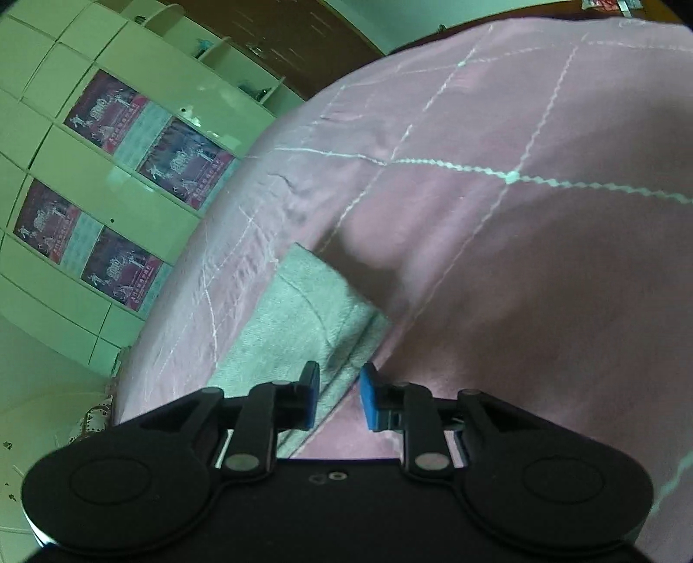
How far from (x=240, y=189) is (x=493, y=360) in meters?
0.826

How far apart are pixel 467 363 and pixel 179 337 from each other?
57.9 centimetres

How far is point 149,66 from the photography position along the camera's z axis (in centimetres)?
125.0

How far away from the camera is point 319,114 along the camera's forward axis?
1.851 ft

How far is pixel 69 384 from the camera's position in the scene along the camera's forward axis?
1.469 m

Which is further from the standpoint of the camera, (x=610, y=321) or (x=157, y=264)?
(x=157, y=264)

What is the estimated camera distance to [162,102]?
1392 mm

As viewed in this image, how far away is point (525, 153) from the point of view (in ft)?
0.504

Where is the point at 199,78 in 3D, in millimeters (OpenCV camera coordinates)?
(-810, -1260, 1422)

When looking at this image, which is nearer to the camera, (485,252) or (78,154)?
(485,252)

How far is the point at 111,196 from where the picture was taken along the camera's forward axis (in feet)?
4.842

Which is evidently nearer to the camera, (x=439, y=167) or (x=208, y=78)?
(x=439, y=167)

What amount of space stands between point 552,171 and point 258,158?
868 millimetres

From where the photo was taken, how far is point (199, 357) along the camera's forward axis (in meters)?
0.437

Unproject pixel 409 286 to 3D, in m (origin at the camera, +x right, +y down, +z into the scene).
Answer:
(0.039, -0.007, 0.182)

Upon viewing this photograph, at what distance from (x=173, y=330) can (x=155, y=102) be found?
1.538m

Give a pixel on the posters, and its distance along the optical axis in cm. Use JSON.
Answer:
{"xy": [147, 130], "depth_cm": 142.4}

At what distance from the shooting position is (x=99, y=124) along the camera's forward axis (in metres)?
1.267
